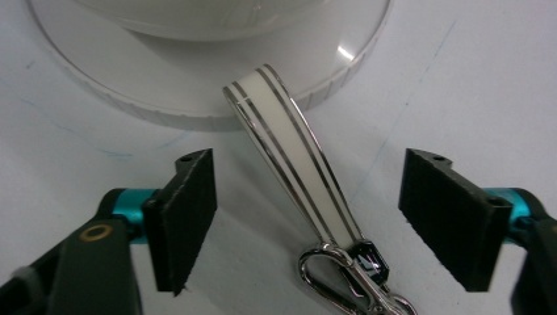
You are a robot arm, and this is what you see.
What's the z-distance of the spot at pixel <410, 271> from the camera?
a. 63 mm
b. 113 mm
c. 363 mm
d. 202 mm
b
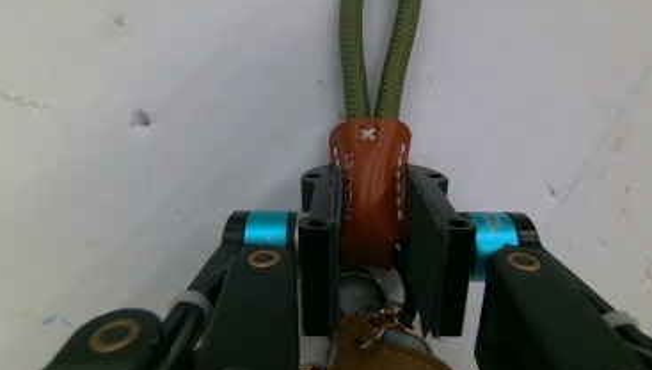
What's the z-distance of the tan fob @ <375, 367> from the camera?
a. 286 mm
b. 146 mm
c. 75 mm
c
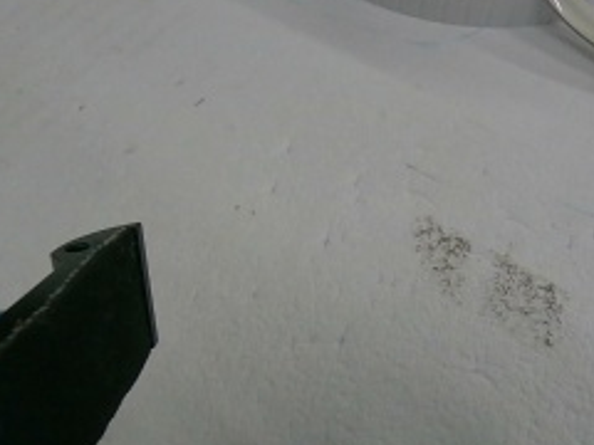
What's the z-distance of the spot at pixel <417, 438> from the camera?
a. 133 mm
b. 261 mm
a
